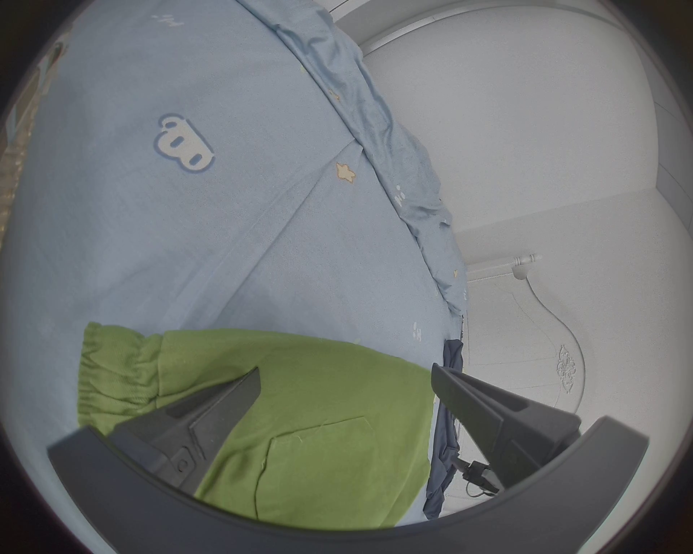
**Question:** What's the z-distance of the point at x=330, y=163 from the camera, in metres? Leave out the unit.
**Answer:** 0.211

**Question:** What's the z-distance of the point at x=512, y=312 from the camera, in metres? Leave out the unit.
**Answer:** 0.819

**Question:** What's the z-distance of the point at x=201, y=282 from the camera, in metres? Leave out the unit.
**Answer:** 0.088

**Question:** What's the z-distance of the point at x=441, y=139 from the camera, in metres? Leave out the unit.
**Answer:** 0.999

